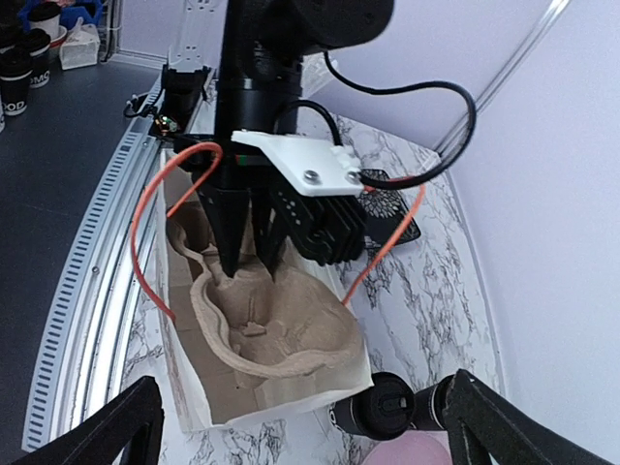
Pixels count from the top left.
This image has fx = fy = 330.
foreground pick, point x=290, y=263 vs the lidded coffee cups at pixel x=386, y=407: Point x=290, y=263
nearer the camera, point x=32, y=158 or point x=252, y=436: Point x=252, y=436
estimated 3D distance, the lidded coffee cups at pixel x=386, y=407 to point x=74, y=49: 94.9 cm
